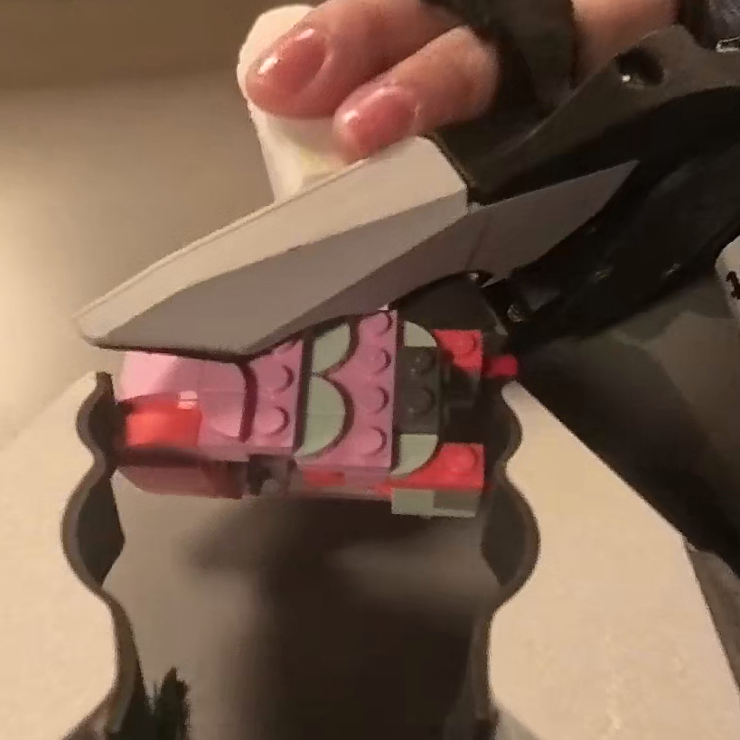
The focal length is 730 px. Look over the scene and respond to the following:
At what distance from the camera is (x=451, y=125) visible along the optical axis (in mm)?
129

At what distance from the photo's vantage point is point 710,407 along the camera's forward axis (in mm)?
224

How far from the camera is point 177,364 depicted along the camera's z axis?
4.91 inches

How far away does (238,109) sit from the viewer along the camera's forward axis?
28.1 cm

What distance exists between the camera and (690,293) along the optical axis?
0.826ft

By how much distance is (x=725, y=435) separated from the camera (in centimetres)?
21.8
